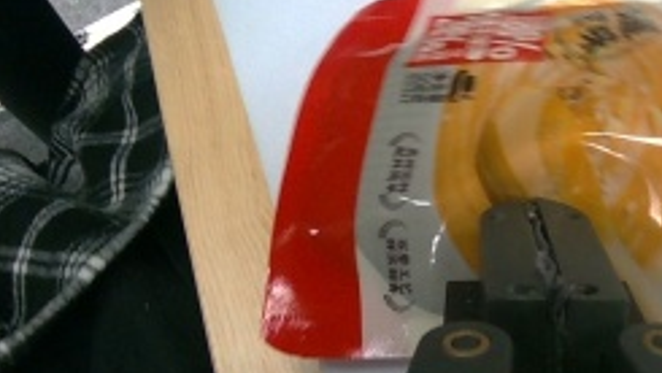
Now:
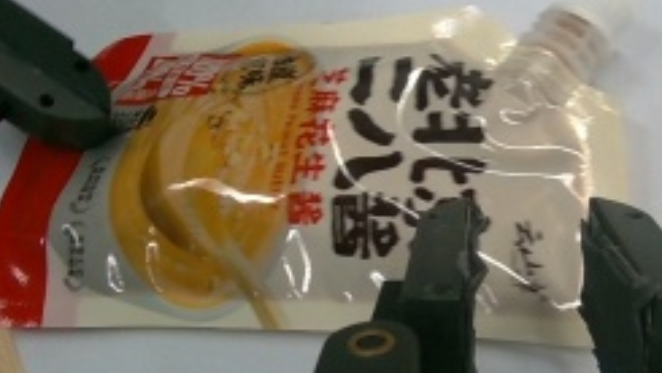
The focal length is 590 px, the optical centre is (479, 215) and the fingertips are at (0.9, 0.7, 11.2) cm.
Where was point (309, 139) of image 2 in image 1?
out of view
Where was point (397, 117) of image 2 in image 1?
out of view
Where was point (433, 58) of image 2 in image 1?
out of view
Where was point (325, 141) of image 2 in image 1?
out of view
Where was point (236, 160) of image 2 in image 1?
[616, 129]
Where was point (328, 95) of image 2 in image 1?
out of view
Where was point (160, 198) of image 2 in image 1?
[512, 184]
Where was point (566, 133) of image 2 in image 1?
out of view
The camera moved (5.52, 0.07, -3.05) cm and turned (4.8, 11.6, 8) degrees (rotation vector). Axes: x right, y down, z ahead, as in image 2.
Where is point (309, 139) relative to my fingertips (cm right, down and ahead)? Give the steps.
In image 1: out of view, so can't triangulate
Estimated depth ≈ 14.4 cm
Right of the camera = (x − centre x) × depth / focal length = (309 − 479) × 14.4 / 590 = -4.1 cm
Down from the camera = (y − centre y) × depth / focal length = (139 − 215) × 14.4 / 590 = -1.9 cm
From the fingertips = (right, down, depth) − fingertips = (-4.1, -1.9, 14.4) − (0.9, 0.7, 11.2) = (-5.0, -2.6, 3.2) cm
Is that point where the fingertips would close? no
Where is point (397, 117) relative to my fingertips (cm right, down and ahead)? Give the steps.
In image 1: out of view, so can't triangulate
Estimated depth ≈ 14.7 cm
Right of the camera = (x − centre x) × depth / focal length = (397 − 479) × 14.7 / 590 = -2.0 cm
Down from the camera = (y − centre y) × depth / focal length = (117 − 215) × 14.7 / 590 = -2.4 cm
From the fingertips = (right, down, depth) − fingertips = (-2.0, -2.4, 14.7) − (0.9, 0.7, 11.2) = (-2.9, -3.1, 3.5) cm
Is that point where the fingertips would close? no
